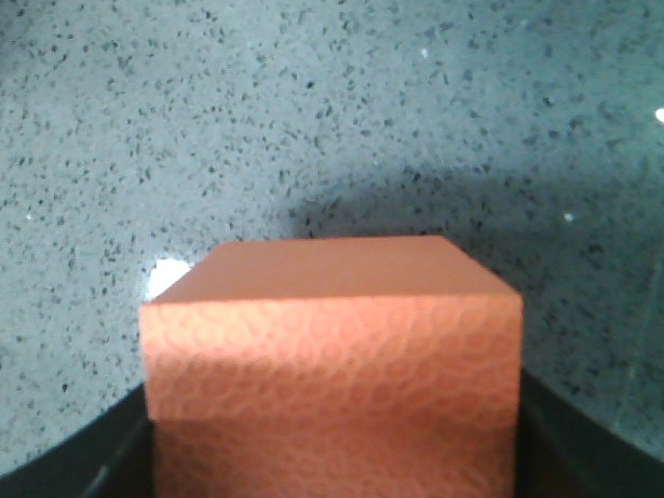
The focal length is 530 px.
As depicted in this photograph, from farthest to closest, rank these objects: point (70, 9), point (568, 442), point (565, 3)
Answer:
1. point (70, 9)
2. point (565, 3)
3. point (568, 442)

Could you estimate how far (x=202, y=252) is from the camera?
172mm

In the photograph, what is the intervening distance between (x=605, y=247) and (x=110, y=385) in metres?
0.16

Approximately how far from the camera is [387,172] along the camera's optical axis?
0.16 metres

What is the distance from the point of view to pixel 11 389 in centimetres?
18.9

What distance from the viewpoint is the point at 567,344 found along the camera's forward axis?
0.16m

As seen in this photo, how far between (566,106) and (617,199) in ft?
0.10

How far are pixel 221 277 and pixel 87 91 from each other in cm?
10.8

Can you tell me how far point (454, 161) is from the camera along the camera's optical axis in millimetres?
156

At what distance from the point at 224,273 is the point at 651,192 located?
12.0 centimetres

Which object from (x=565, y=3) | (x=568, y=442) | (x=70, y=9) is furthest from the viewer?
(x=70, y=9)

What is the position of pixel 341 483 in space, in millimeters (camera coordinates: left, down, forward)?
(-2, 39, 90)

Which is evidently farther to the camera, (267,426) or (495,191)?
(495,191)

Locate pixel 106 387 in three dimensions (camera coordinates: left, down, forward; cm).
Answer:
(7.6, 4.7, 18.3)

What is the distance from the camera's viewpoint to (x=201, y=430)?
0.285 ft

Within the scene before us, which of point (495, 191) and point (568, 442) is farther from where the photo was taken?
point (495, 191)

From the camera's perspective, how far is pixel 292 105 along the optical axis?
6.40 inches

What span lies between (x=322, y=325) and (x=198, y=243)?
0.10 meters

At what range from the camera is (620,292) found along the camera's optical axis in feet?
0.50

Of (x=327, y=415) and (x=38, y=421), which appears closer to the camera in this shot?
(x=327, y=415)

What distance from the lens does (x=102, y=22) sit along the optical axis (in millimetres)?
170

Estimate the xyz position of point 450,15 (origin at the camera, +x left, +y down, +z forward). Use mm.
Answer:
(-34, -67, 153)
